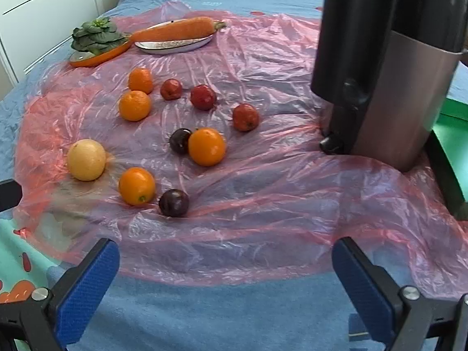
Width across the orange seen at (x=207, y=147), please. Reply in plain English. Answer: Something like 1.6 in.
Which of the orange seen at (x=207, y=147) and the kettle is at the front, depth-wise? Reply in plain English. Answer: The closer one is the kettle.
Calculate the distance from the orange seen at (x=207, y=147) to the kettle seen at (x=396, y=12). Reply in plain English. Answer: Looks like 8.7 in.
